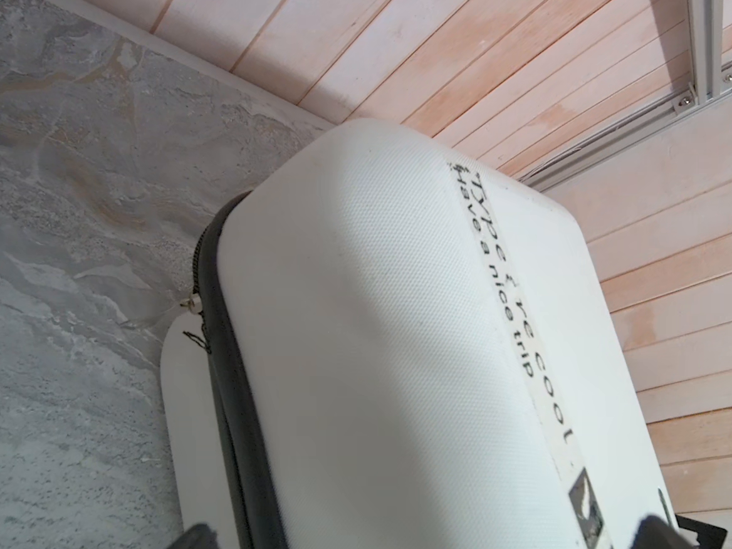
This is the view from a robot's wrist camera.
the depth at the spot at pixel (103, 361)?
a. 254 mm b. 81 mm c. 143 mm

a. 254 mm

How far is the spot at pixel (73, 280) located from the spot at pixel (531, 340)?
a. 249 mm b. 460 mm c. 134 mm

a. 249 mm

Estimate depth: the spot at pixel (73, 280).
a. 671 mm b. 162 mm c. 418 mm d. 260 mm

d. 260 mm

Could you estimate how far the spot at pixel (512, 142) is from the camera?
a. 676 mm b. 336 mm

a. 676 mm

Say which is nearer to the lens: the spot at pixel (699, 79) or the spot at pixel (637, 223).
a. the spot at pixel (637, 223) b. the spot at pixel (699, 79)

b. the spot at pixel (699, 79)

